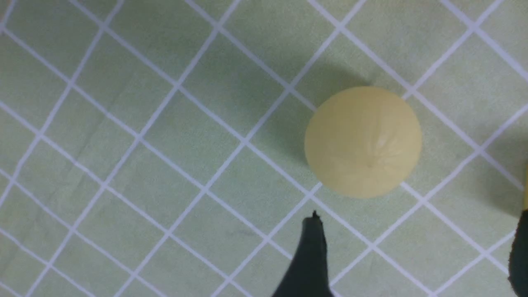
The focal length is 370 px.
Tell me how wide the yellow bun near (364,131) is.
55 mm
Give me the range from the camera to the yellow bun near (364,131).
168 mm
